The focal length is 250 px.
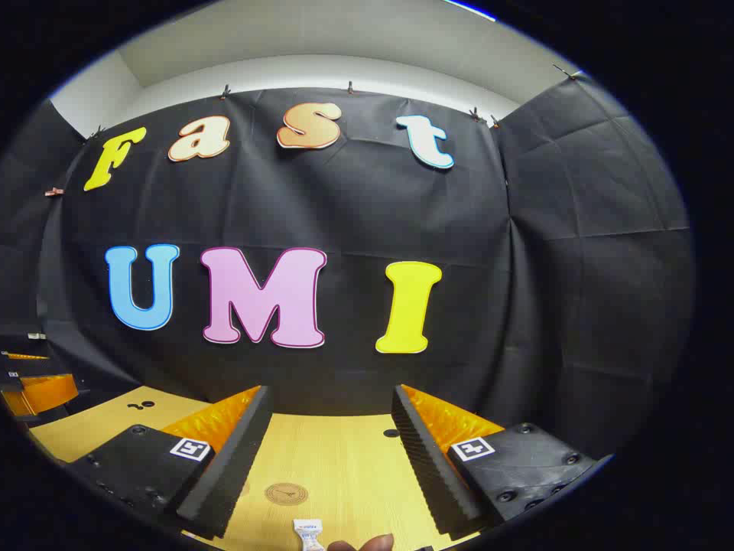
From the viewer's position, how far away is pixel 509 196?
80.9cm

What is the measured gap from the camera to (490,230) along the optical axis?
76.8 cm

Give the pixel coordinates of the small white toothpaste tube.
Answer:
[307, 533]

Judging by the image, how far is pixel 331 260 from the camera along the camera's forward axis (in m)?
0.648

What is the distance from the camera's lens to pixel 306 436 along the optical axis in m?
0.537

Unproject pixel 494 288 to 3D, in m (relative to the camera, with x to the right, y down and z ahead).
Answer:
(0.435, 0.044, 0.756)

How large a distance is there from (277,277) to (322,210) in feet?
0.792

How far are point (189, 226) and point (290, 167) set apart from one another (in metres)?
0.360

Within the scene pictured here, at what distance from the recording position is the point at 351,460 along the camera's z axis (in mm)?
439

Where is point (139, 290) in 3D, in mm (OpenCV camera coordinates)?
(-679, 46, 506)

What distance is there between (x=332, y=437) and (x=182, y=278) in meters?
0.672

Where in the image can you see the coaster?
(286, 493)

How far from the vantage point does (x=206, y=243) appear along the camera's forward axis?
573 millimetres

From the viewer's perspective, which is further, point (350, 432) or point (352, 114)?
point (352, 114)

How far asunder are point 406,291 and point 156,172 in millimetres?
930

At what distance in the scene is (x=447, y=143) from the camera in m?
0.771

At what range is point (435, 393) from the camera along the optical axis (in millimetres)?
700

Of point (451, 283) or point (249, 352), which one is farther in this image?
point (451, 283)
